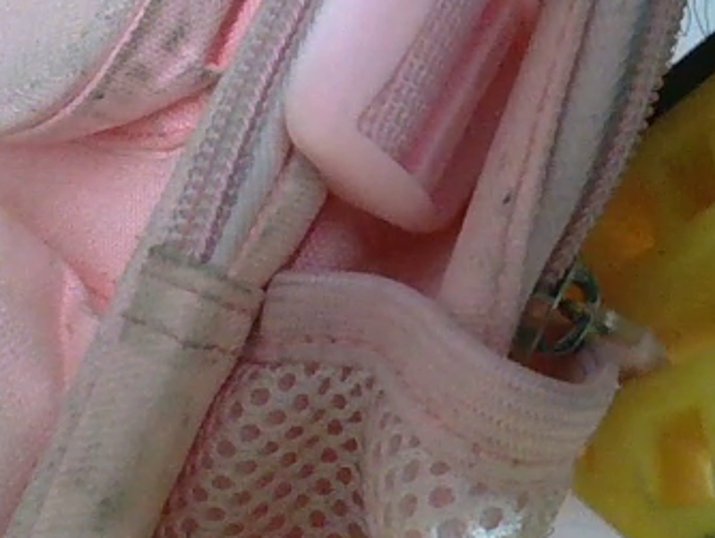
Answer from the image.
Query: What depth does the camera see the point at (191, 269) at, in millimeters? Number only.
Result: 84
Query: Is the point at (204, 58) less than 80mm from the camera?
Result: no
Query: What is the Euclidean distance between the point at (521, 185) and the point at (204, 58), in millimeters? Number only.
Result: 53
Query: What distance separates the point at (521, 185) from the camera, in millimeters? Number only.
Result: 80
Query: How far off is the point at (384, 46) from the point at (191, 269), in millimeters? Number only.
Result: 29
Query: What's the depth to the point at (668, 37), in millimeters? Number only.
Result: 85
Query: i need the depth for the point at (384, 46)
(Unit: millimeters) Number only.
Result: 82
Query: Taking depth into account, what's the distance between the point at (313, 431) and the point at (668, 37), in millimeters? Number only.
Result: 55
